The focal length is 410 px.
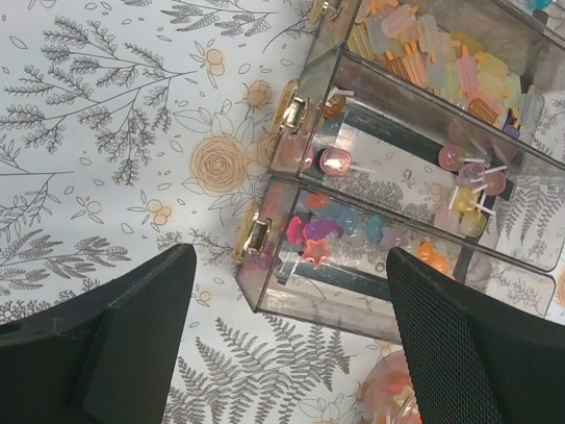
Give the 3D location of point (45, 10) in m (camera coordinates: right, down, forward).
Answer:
(-0.141, -0.119, 0.241)

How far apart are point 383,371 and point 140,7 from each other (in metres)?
0.319

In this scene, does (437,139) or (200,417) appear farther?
(437,139)

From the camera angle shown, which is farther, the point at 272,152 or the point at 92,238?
the point at 272,152

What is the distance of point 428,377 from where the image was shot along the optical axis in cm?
10.3

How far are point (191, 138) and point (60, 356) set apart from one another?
0.727 ft

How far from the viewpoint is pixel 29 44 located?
24.1 cm

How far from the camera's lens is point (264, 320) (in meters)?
0.306

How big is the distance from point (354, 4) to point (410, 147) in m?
0.130

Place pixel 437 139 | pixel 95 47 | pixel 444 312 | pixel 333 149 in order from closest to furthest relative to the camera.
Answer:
pixel 444 312 → pixel 95 47 → pixel 333 149 → pixel 437 139

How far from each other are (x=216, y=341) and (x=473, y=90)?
28.0 cm

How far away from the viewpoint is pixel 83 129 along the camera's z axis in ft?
0.836

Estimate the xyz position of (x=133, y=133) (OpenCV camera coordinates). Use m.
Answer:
(-0.096, -0.050, 0.263)

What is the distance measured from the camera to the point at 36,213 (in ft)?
0.828

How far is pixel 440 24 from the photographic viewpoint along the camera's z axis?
1.006ft

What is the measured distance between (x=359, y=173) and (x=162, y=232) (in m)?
0.151

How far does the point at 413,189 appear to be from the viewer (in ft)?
1.080

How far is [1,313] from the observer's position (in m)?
0.253

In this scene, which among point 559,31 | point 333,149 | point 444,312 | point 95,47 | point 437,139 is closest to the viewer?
point 444,312

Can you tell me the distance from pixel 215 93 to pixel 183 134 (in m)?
0.036

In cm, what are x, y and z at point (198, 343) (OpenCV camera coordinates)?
(-6.0, 9.3, 29.2)

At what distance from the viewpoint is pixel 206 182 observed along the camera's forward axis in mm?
281

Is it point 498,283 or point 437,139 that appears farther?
point 498,283
